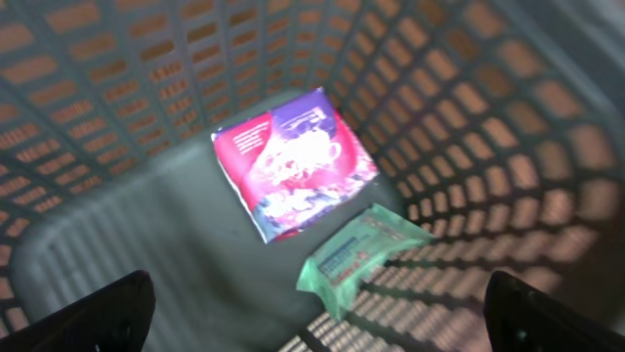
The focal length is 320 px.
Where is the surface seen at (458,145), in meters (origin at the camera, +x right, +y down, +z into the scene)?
(0.113, -0.025, 0.247)

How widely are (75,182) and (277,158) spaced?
0.179m

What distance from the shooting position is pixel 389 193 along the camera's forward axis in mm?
353

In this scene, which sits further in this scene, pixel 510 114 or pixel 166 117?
pixel 166 117

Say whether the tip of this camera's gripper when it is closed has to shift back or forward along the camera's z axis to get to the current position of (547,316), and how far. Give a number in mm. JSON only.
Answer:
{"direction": "back", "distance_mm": 30}

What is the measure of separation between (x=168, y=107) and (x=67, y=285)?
198mm

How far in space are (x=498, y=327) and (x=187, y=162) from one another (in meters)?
0.326

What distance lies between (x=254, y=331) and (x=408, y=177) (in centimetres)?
21.5

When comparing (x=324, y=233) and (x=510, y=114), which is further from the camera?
(x=324, y=233)

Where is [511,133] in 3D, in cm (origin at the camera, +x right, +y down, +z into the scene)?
(13.0, -2.9, 20.8)

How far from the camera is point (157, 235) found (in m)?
0.327

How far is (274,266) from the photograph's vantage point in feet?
1.089

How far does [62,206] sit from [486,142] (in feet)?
1.211

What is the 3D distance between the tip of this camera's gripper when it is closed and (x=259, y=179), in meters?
0.199

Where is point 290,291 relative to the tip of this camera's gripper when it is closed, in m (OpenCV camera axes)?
(-0.023, 0.084, 0.230)

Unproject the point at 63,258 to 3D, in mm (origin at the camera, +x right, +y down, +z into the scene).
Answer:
(-241, 78, 303)

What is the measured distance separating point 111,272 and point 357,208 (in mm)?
256

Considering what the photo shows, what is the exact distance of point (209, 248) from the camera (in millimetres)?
330

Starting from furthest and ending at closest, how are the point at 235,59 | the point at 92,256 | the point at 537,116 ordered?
the point at 92,256 → the point at 235,59 → the point at 537,116

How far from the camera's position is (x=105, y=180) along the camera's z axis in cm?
29.9

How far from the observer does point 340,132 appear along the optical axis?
0.302 meters

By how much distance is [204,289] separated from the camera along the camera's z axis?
0.316 metres

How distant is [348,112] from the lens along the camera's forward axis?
34.1cm

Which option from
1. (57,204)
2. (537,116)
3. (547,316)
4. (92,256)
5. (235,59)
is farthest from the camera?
(92,256)

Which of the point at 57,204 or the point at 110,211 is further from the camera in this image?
the point at 110,211

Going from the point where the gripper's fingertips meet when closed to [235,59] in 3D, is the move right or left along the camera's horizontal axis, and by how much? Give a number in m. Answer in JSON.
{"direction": "left", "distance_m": 0.062}

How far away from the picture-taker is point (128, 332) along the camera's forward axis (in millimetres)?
85
